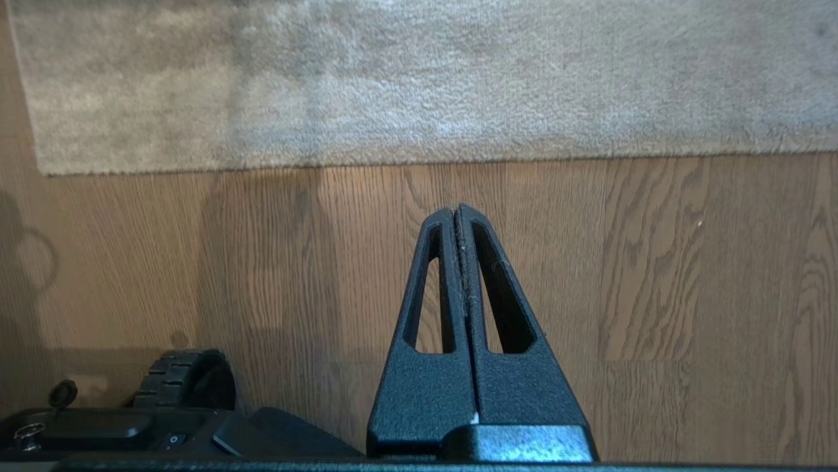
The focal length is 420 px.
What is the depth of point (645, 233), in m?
0.530
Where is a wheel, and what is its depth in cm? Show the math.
Location: (187, 382)
Edges: (145, 377), (234, 380)
Span in pixels = √((234 − 145)² + (380 − 377)²) = 89 px
Real span ≈ 11.2 cm
Depth = focal length × real span ÷ span in pixels = 420 × 11.2 ÷ 89 = 52.9 cm
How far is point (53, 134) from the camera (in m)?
0.542
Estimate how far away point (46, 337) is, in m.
0.606
